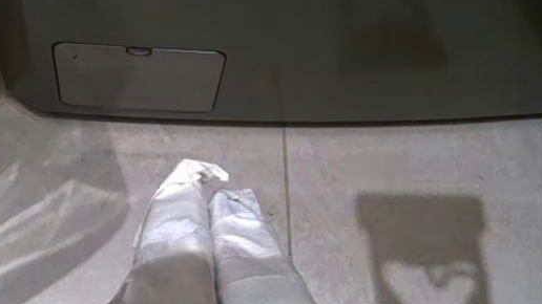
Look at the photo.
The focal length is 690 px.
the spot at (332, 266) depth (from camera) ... 73.7 centimeters.
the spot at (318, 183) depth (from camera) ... 77.8 centimeters.
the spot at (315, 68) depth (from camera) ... 69.4 centimeters.
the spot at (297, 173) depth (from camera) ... 77.8 centimeters.
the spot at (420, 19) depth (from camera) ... 64.8 centimeters.
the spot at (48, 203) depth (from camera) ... 70.2 centimeters.
